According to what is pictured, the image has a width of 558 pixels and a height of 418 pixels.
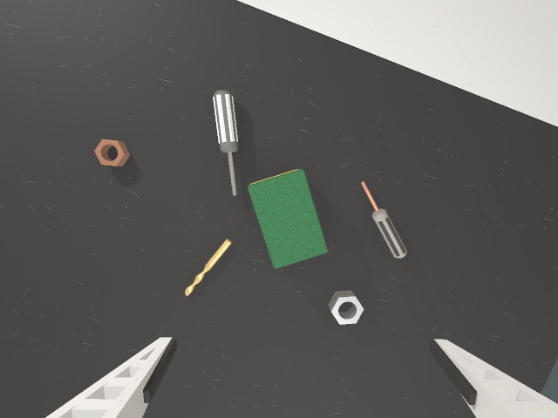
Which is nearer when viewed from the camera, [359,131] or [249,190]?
[249,190]

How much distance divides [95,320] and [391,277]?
343 mm

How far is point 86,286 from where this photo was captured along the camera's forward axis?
0.330m

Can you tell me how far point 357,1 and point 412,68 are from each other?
33.8cm

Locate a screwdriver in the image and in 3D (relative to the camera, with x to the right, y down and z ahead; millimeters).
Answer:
(227,128), at (-52, -81, 298)

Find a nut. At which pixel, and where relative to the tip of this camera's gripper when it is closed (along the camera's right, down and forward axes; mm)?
(348, 314), offset (71, 72, 231)

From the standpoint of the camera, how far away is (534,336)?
36.5cm

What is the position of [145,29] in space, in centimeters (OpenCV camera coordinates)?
(-13.6, -18.2, 30.0)

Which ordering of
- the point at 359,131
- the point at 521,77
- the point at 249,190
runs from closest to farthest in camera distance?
the point at 249,190
the point at 359,131
the point at 521,77

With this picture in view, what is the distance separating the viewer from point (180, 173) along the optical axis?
320 millimetres

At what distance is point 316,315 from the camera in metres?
0.348

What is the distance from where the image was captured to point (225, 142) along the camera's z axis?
0.300 metres

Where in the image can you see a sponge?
[288,218]

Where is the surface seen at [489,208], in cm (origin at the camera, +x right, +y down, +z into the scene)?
(24.3, -0.1, 34.2)

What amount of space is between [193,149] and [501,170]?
0.346m

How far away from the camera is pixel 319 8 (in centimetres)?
115.2

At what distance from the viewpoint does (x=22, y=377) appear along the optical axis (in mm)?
340

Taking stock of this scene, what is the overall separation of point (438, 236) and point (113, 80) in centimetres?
39.3

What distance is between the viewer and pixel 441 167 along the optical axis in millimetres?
333

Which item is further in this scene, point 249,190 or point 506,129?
point 506,129
